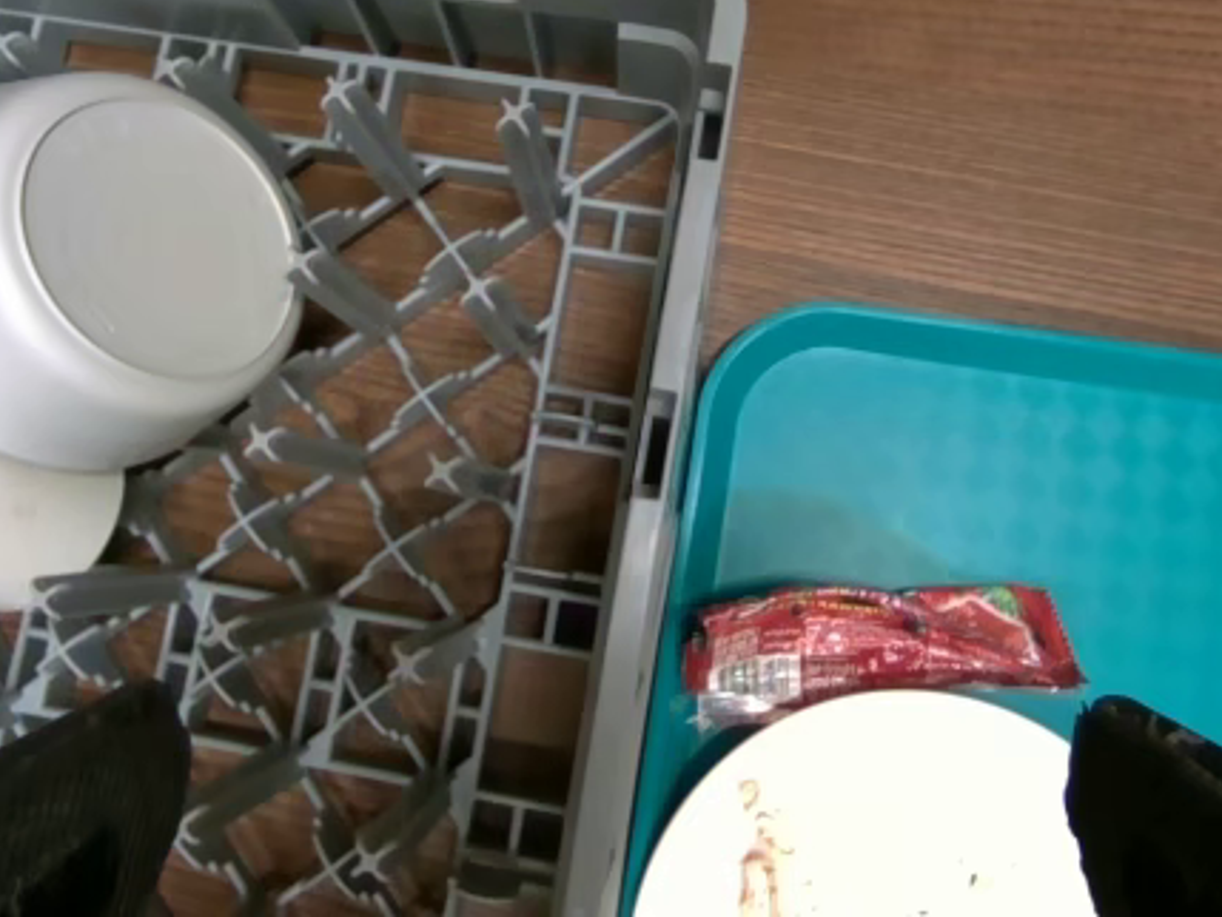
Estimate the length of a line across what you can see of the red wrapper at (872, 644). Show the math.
Actual size ≈ 13.3 cm
Edge pixels: (686, 664), (1060, 625)
Apparent size = sqrt((1060 - 686)^2 + (664 - 625)^2) = 376 px
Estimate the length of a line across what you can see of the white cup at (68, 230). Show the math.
Actual size ≈ 10.8 cm
Edge pixels: (43, 78), (108, 468)
Apparent size = sqrt((108 - 43)^2 + (468 - 78)^2) = 395 px
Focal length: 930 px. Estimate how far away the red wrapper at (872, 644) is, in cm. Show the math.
Distance from the camera = focal length * actual size / apparent size = 930 * 13.3 / 376 = 32.9 cm
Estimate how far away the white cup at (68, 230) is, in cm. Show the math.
Distance from the camera = focal length * actual size / apparent size = 930 * 10.8 / 395 = 25.4 cm
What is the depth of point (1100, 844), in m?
0.090
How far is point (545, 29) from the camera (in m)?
0.320
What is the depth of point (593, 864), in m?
0.231
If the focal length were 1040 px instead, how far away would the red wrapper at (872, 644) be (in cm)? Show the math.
Distance from the camera = focal length * actual size / apparent size = 1040 * 13.3 / 376 = 36.8 cm
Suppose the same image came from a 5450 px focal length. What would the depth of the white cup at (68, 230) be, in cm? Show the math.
Distance from the camera = focal length * actual size / apparent size = 5450 * 10.8 / 395 = 149.0 cm
